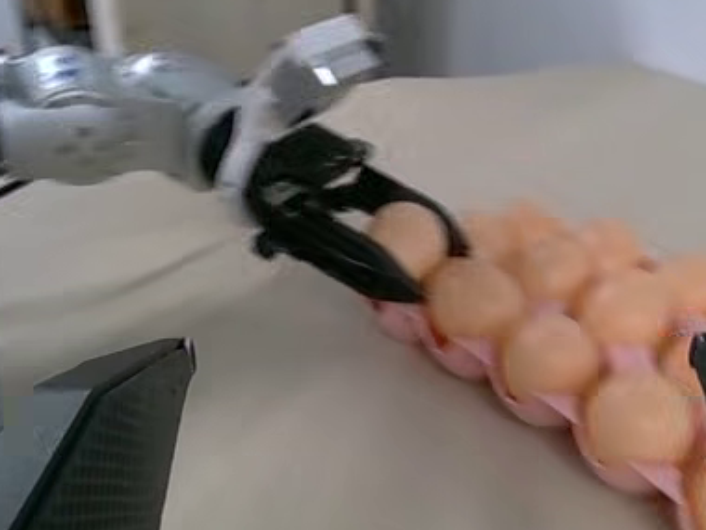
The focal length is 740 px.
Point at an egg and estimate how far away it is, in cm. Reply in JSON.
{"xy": [550, 357], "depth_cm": 30.7}
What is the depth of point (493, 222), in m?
0.396
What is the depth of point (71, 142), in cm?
32.5
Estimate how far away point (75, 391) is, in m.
0.075
